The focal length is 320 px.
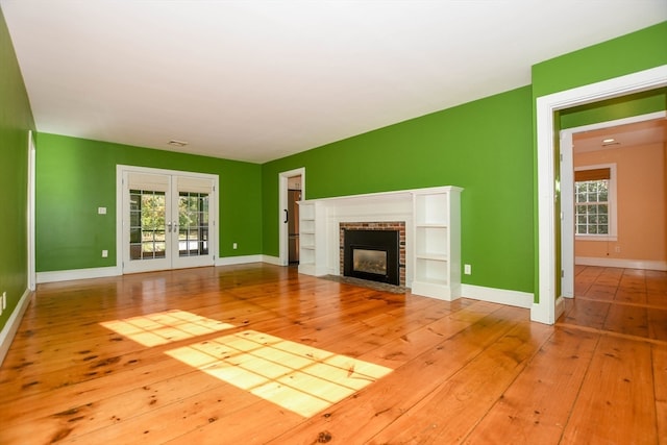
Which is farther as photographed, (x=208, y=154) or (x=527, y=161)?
(x=208, y=154)

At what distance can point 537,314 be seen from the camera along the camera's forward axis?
2.98 meters

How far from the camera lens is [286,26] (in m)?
2.43

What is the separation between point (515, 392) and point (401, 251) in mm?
2985

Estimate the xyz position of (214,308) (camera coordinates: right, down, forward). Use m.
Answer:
(-1.32, 0.96, 3.54)

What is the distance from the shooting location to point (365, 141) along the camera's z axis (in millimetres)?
5301

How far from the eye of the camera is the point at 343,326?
114 inches

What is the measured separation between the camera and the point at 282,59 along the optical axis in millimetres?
2910

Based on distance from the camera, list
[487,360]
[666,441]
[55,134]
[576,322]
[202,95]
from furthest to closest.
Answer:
[55,134]
[202,95]
[576,322]
[487,360]
[666,441]

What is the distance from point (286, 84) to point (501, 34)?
2056 mm

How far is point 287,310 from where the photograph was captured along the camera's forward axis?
11.3ft

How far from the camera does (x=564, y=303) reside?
139 inches

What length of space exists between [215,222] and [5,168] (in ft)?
15.1

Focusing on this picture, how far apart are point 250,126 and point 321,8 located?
2.88 m

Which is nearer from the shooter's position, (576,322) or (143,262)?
(576,322)

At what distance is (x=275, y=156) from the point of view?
704cm

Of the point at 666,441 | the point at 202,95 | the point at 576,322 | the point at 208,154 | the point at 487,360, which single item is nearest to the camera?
the point at 666,441

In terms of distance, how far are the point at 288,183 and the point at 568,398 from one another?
640 cm

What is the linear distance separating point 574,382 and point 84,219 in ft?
22.5

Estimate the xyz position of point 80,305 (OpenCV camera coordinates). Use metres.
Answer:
(-2.92, 0.96, 3.67)

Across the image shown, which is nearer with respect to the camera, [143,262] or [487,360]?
[487,360]

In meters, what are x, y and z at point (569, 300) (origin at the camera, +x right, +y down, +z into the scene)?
(2.83, 0.94, 3.82)

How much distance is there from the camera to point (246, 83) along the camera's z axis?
340 cm
